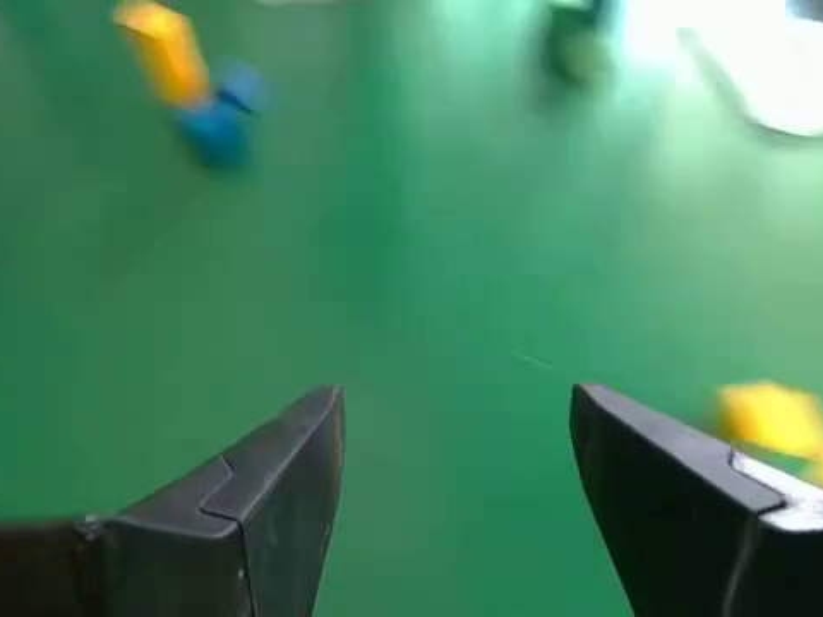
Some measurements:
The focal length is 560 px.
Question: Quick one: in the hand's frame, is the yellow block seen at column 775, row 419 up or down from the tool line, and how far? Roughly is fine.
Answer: down: 8 centimetres

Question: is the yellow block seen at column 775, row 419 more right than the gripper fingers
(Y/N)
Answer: Y

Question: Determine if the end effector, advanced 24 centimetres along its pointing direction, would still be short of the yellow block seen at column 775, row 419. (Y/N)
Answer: N

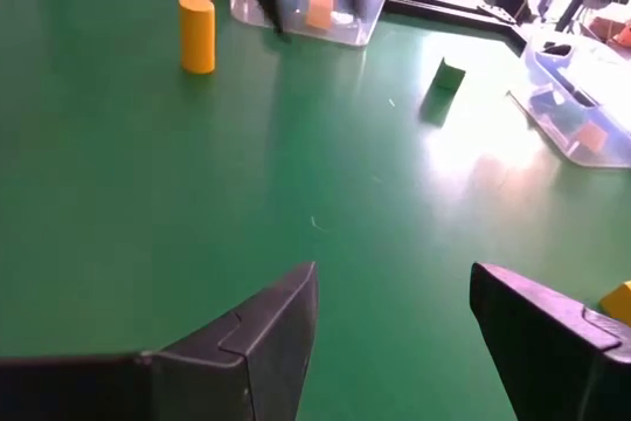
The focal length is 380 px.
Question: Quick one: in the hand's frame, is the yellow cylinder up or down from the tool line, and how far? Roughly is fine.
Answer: up: 7 centimetres

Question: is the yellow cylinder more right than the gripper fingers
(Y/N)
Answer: N

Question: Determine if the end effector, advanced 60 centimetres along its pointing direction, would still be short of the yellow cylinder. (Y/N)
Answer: N

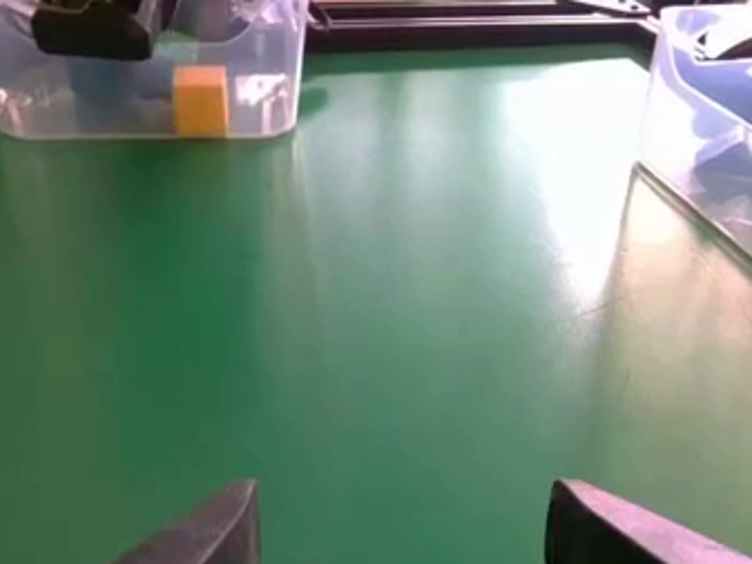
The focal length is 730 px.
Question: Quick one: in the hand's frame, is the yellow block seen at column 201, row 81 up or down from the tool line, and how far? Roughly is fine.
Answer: up: 7 centimetres

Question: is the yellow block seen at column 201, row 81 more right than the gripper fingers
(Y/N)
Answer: N

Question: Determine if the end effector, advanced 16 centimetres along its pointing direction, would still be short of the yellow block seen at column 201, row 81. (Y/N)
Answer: Y

